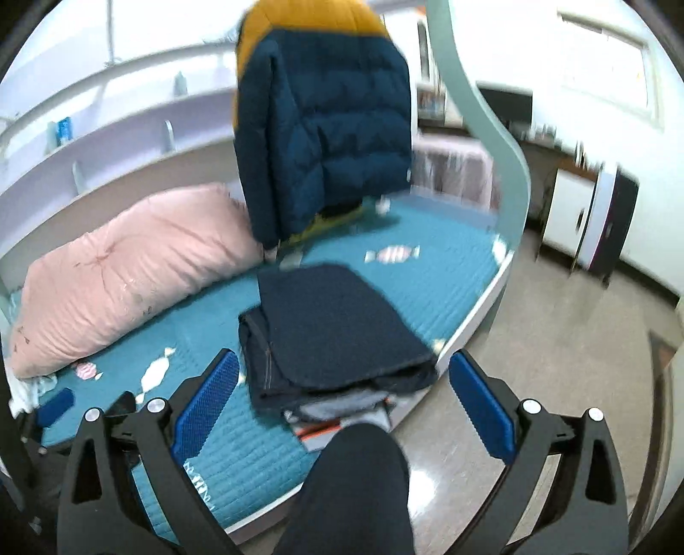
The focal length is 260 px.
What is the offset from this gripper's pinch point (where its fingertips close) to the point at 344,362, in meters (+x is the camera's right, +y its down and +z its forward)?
(0.003, 0.096, 0.278)

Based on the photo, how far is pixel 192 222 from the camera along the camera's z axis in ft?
2.07

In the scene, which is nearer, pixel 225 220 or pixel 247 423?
pixel 247 423

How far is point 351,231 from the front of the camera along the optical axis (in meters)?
0.93

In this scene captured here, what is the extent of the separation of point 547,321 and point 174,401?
1.47m

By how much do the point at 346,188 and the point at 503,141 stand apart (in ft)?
1.77

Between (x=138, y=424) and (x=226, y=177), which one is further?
(x=226, y=177)

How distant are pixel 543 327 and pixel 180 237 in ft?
4.95

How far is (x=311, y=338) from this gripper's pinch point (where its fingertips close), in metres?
0.33

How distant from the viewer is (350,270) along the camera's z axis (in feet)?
1.93

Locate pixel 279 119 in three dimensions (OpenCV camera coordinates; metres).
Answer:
(-0.136, -0.344, 0.482)

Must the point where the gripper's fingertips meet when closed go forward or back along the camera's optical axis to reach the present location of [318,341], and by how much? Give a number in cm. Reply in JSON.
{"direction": "forward", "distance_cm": 31.4}

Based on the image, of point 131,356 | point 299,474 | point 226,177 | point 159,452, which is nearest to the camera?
point 159,452

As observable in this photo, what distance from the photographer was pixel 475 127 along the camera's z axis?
0.68m

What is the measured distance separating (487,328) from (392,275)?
2.066 feet

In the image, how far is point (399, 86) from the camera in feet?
2.04

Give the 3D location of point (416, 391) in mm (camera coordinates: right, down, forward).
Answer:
(124, 187, 401)

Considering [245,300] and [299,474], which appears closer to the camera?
[299,474]

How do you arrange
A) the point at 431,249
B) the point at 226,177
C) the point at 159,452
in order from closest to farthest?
the point at 159,452, the point at 431,249, the point at 226,177

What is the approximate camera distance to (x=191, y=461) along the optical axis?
1.035 ft

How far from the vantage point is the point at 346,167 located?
0.71 metres

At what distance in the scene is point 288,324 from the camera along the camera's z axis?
18.60 inches

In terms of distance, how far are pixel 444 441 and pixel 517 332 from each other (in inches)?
25.36

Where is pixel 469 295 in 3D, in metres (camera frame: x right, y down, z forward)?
(0.322, 0.041, 0.617)

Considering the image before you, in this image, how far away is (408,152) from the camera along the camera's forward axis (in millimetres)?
762

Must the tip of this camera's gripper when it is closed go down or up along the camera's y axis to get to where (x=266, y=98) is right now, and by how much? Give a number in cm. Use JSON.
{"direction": "up", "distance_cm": 41.1}

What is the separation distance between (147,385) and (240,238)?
0.46 metres
